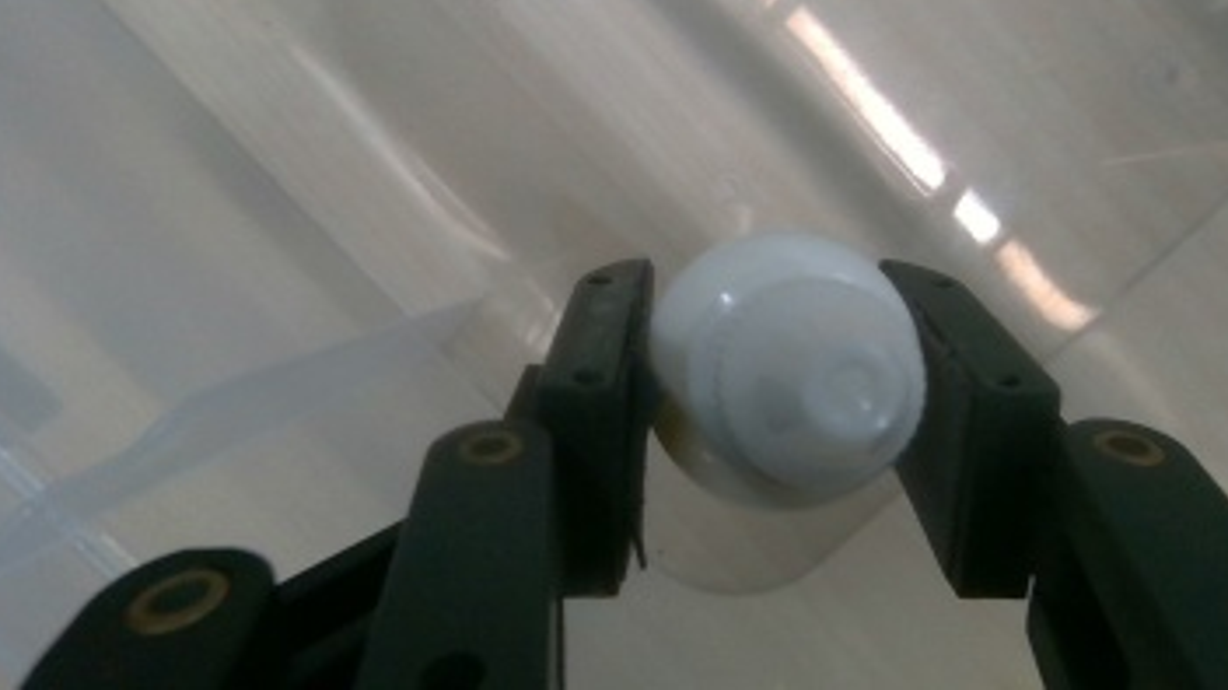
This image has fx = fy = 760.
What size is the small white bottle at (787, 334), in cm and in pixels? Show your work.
Physical span ≈ 2.9 cm
Edge pixels: (787, 236), (787, 502)
Span in pixels = 502 - 236 = 266 px
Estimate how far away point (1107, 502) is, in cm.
6.1
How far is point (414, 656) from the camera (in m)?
0.048
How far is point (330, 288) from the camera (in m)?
0.166
